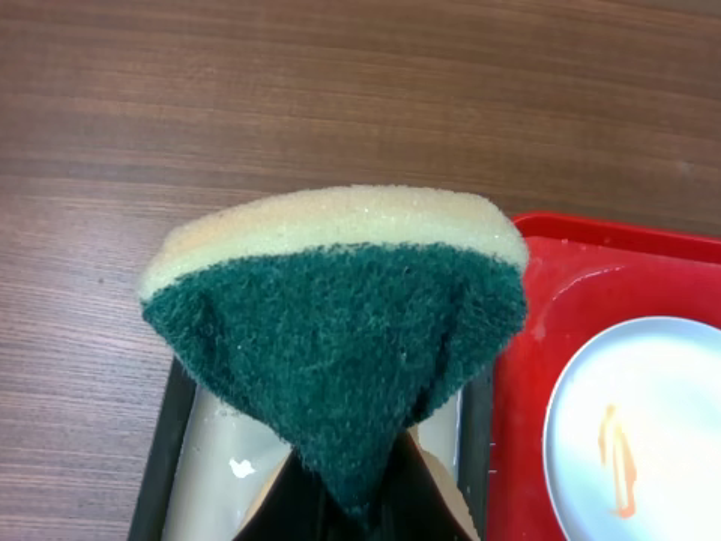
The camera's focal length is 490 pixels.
So how far away from us is the spot at (622,382) in this picture in centimetres? Use a full sentence.
Answer: As far as I can tell, the spot at (622,382) is 32.9 centimeters from the camera.
The spot at (561,359) vs the sponge @ (335,323): is the first one farther from the camera? Yes or no?
Answer: Yes.
At what distance from the camera does the spot at (446,211) appear in centimetres? Use a full sentence.
Answer: The spot at (446,211) sits 6.2 centimeters from the camera.
Which sits closer to the camera, the spot at (302,325) or the spot at (630,157), in this frame? Use a full sentence.
Answer: Between the spot at (302,325) and the spot at (630,157), the one closer to the camera is the spot at (302,325).
Based on this photo, what's the distance between the sponge @ (335,323) and the spot at (323,89) in centimetres? Use a full sentence.
Answer: distance from the sponge @ (335,323) to the spot at (323,89) is roughly 37.2 centimeters
Which object has the greater depth, the spot at (323,89) or the spot at (715,346)? Use a full sentence.
Answer: In terms of distance to the camera, between the spot at (323,89) and the spot at (715,346) the larger belongs to the spot at (323,89).
Find the distance between the spot at (630,157) and the spot at (715,346). Answer in centimetres. Use a full sentence.
Answer: The distance separating the spot at (630,157) and the spot at (715,346) is roughly 15.9 centimeters.
